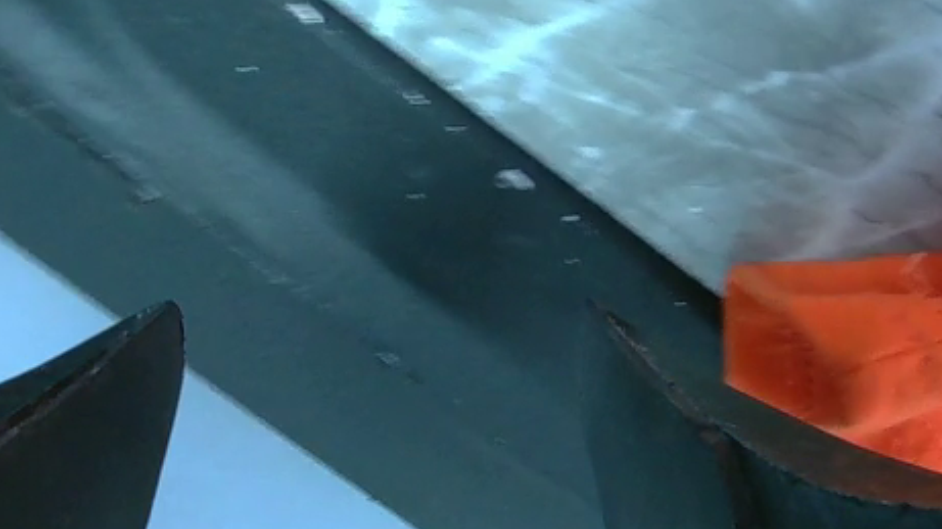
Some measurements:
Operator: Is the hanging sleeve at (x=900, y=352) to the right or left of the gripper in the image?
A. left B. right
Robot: B
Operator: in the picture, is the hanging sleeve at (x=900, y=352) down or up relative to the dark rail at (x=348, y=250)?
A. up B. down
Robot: B
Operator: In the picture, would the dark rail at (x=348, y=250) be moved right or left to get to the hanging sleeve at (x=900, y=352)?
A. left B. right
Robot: B
